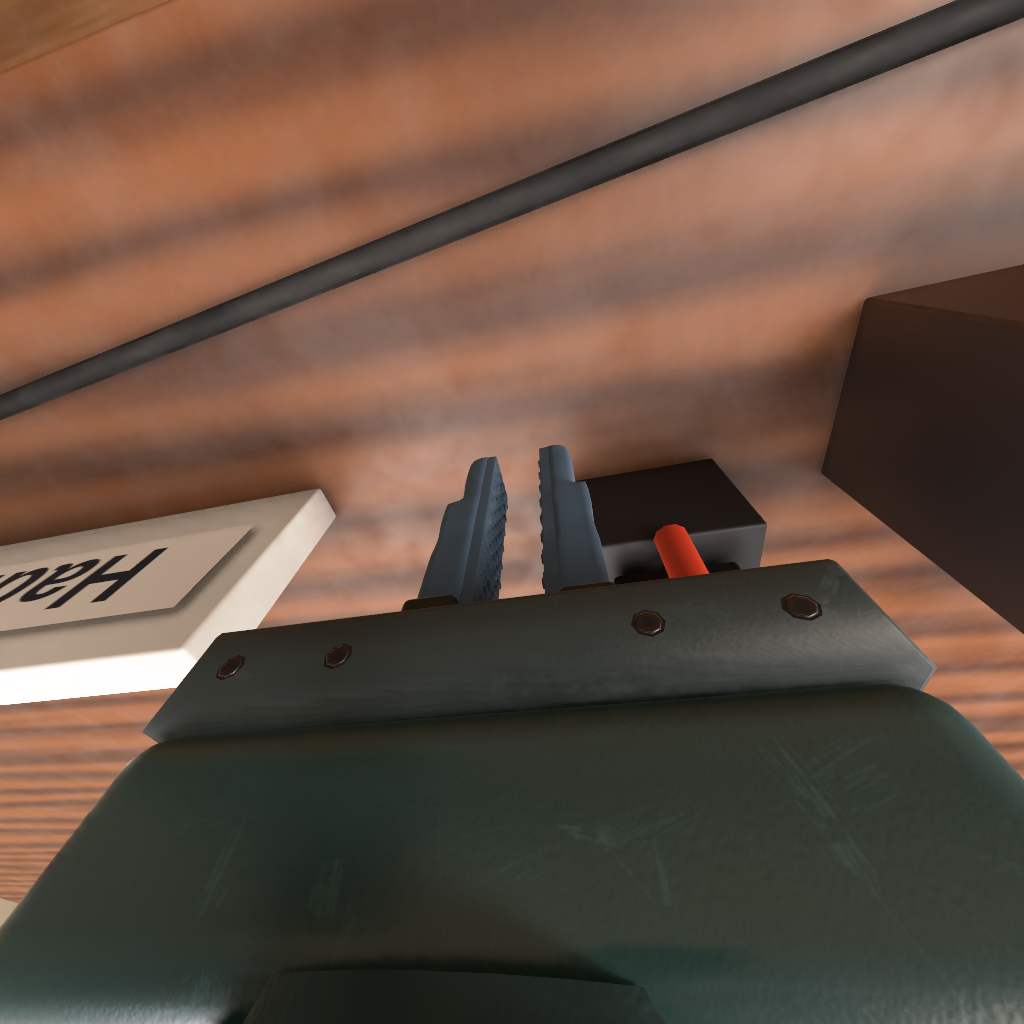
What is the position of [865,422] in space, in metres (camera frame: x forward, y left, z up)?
(0.202, -0.183, 0.046)

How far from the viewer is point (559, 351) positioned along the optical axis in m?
0.211

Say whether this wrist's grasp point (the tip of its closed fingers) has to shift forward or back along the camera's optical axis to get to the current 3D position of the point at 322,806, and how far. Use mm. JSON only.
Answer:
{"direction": "back", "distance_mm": 106}

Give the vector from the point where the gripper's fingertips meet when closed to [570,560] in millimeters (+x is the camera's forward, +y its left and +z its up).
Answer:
(-62, -9, -26)

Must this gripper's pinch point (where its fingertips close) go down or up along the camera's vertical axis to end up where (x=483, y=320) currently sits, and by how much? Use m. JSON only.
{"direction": "up", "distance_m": 0.085}

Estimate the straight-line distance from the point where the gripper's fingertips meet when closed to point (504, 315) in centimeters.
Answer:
10.1

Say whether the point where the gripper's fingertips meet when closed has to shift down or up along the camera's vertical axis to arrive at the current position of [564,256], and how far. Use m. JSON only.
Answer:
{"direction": "up", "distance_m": 0.107}

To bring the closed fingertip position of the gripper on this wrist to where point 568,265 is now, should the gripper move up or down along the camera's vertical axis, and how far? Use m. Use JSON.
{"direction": "up", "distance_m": 0.104}

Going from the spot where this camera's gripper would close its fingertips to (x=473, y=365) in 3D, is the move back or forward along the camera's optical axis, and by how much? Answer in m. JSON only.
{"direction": "forward", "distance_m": 0.065}

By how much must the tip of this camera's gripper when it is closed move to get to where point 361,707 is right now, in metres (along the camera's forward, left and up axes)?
(-0.095, 0.026, -0.043)

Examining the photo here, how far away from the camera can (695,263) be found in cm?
18.6

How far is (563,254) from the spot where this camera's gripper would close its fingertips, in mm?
115

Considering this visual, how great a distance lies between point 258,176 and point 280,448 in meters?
0.138

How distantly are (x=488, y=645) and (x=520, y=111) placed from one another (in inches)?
8.23

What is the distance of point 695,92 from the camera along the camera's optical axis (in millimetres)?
154

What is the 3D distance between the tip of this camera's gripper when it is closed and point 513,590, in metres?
0.181

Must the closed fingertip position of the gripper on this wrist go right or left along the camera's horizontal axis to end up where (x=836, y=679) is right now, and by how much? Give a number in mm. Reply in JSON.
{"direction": "right", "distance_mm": 34}

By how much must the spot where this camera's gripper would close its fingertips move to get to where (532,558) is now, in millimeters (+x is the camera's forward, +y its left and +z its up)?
(143, -11, -50)

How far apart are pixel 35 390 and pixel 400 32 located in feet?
0.893

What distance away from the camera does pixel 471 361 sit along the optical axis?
216 millimetres
